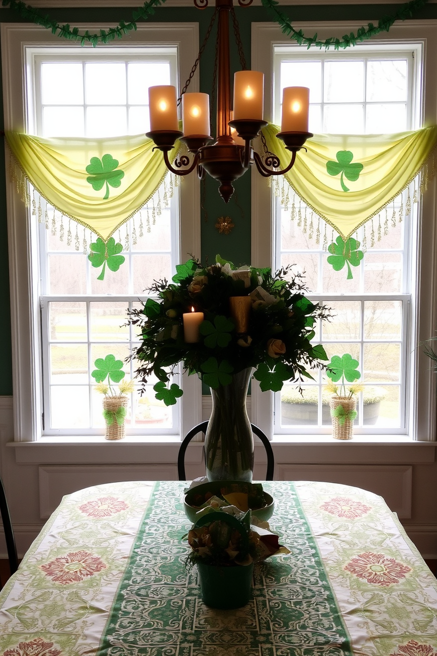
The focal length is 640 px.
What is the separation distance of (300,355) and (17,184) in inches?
89.8

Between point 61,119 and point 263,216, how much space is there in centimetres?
125

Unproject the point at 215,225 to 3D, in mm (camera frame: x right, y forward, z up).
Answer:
(-16, 3471, 548)

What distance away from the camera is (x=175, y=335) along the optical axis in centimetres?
171

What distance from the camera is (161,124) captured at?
1.78 meters

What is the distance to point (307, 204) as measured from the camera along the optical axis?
3.41m

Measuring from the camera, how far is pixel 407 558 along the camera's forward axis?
1734mm

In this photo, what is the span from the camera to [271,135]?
339 cm

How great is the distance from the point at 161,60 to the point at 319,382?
1975 mm

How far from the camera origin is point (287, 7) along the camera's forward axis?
3367 millimetres

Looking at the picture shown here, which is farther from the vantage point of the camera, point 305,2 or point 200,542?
point 305,2

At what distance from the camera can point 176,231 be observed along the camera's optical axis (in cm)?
359

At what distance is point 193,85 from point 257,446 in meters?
1.92

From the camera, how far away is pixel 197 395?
11.5 ft

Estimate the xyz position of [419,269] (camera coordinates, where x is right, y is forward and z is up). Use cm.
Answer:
(108, 348, 32)

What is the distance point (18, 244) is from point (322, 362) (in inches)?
70.6

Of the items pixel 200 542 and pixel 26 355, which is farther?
pixel 26 355

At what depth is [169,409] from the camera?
12.1ft

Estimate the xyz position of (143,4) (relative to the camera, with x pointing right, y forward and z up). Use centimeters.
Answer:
(-39, 334, 166)

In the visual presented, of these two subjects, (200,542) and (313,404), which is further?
(313,404)

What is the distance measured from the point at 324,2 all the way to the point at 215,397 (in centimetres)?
248
